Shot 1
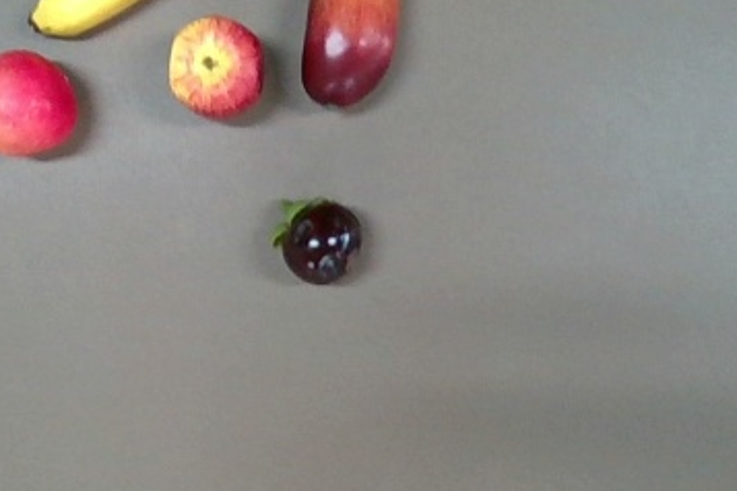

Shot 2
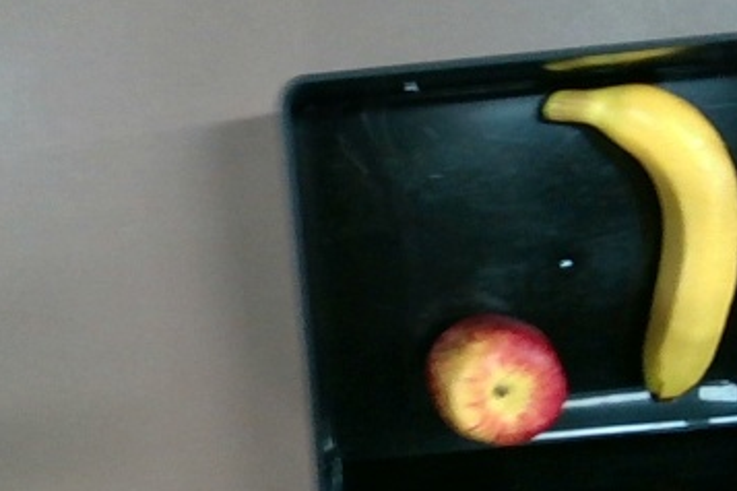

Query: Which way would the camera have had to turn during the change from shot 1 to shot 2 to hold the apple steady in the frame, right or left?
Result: right
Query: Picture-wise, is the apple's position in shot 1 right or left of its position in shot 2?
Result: left
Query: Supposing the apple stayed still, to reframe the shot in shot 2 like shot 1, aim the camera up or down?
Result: down
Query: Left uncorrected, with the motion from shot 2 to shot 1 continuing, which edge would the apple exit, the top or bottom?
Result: top
